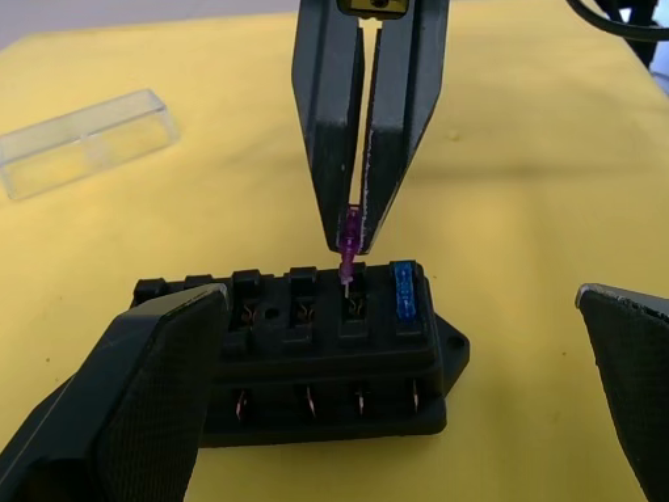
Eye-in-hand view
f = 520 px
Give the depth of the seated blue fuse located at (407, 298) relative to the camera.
14.2 cm
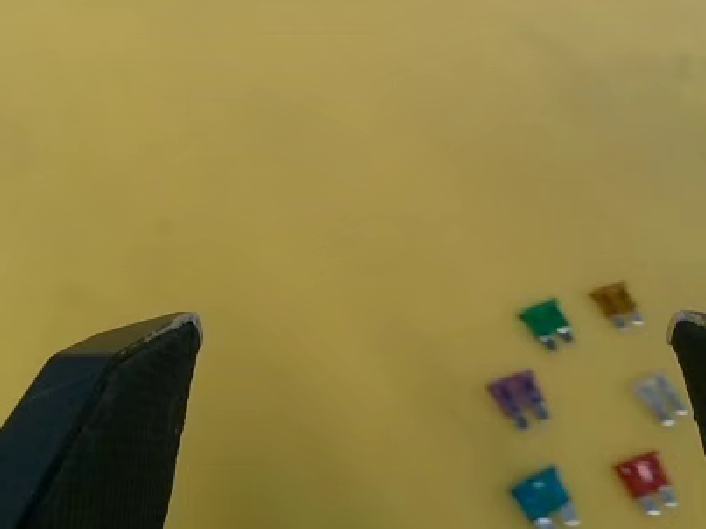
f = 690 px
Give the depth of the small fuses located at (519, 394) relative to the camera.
23.4 cm
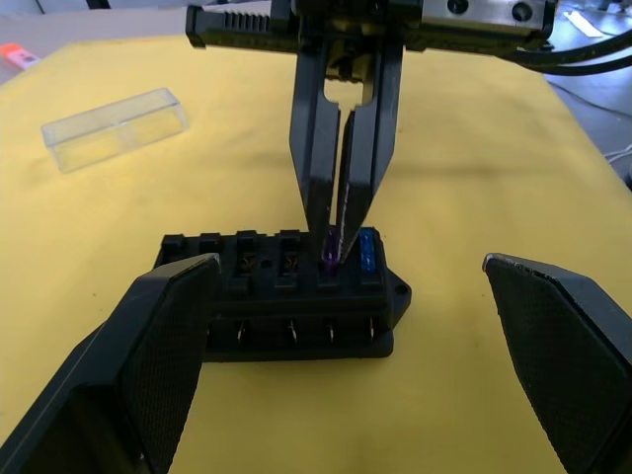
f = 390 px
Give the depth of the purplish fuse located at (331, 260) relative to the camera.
13.9 cm
